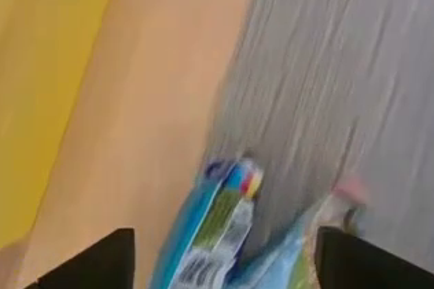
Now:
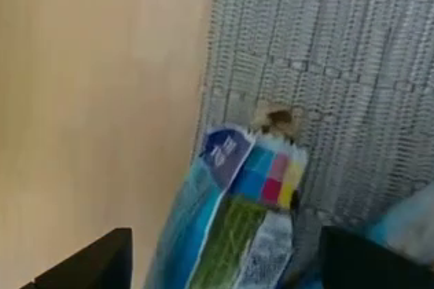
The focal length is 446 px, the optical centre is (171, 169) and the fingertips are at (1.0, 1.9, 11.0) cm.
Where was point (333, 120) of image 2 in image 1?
[276, 160]
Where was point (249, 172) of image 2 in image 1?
[234, 175]
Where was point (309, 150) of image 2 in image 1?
[264, 172]
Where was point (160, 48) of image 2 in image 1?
[187, 113]
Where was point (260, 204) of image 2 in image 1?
[239, 192]
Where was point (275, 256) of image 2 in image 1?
[243, 224]
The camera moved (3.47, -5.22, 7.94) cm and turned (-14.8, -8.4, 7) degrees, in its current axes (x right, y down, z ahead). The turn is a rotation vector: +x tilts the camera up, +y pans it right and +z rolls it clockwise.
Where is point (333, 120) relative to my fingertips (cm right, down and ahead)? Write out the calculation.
Match in image 1: (276, 160)
Lens distortion: small
With the camera's turn undone = (276, 160) rotated by (14.8, 8.4, -7) degrees = (345, 20)
Shift in y = 20 - 120 = -100 px
Pixels from centre = 20 - 169 = -149 px
Depth = (focal length * move down - pixels from centre * move ahead) / shift = (446 * (-5.22) - (-149) * 7.94) / (-100) = (-2328.12 - (-1183.06)) / (-100) = -1145.06 / (-100) = 11.5 cm
Right of the camera = (x - centre x) * depth / focal length = (333 - 171) * 11.5 / 446 = 4.2 cm
Down from the camera = (y - centre y) * depth / focal length = (120 - 169) * 11.5 / 446 = -1.3 cm
Offset = (right, down, depth) - fingertips = (4.2, -1.3, 11.5) - (1.0, 1.9, 11.0) = (3.2, -3.2, 0.5) cm
Between the fingers? no
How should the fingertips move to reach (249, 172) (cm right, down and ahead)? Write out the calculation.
Match in image 1: (234, 175)
Lens distortion: small
With the camera's turn undone = (234, 175) rotated by (14.8, 8.4, -7) degrees = (299, 43)
Shift in y = 43 - 172 = -129 px
Pixels from centre = 43 - 169 = -126 px
Depth = (focal length * move down - pixels from centre * move ahead) / shift = (446 * (-5.22) - (-126) * 7.94) / (-129) = (-2328.12 - (-1000.44)) / (-129) = -1327.68 / (-129) = 10.3 cm
Right of the camera = (x - centre x) * depth / focal length = (249 - 171) * 10.3 / 446 = 1.8 cm
Down from the camera = (y - centre y) * depth / focal length = (172 - 169) * 10.3 / 446 = 0.1 cm
Offset = (right, down, depth) - fingertips = (1.8, 0.1, 10.3) - (1.0, 1.9, 11.0) = (0.8, -1.8, -0.7) cm
Between the fingers? no
